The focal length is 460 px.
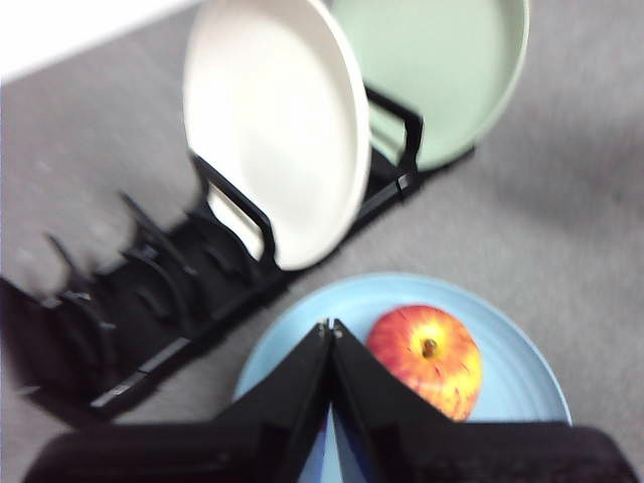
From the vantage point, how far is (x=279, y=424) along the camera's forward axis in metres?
0.078

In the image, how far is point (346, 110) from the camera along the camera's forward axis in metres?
0.282

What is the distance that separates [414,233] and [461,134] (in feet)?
0.301

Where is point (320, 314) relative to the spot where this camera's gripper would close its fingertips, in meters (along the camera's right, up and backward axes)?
(-0.007, -0.028, -0.212)

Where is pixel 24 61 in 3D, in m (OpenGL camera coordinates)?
(-0.409, 0.242, -0.613)

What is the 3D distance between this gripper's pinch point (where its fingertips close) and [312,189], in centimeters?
20.2

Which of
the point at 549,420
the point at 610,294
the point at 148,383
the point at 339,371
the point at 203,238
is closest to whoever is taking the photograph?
the point at 339,371

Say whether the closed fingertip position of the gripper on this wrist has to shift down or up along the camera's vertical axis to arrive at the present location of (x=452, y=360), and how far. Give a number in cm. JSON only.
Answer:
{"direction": "down", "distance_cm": 4.5}

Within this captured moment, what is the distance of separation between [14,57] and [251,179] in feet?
1.515

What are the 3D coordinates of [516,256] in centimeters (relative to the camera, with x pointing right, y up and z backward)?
(15.1, -1.1, -37.0)

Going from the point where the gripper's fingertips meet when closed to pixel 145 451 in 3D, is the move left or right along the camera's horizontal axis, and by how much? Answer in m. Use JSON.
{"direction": "left", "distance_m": 0.021}

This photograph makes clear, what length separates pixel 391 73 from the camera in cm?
42.3

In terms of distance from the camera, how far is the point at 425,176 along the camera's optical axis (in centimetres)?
41.6

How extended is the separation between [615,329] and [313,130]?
0.254 meters

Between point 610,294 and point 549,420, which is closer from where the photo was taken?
point 549,420

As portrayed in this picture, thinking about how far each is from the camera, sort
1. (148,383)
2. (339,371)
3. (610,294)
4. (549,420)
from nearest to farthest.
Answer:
(339,371) < (549,420) < (148,383) < (610,294)

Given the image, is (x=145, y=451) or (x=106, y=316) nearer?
(x=145, y=451)

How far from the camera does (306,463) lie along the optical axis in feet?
0.293

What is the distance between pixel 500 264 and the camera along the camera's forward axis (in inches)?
14.41

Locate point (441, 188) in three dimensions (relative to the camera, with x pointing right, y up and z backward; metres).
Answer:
(0.103, 0.049, -0.422)

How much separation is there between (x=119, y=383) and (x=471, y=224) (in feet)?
0.967

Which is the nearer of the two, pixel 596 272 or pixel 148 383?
pixel 148 383

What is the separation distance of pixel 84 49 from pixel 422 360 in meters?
0.641

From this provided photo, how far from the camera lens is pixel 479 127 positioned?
1.194 feet

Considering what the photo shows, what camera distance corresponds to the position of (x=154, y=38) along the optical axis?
646 mm

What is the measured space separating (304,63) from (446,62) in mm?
144

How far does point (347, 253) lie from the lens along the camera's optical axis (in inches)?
15.19
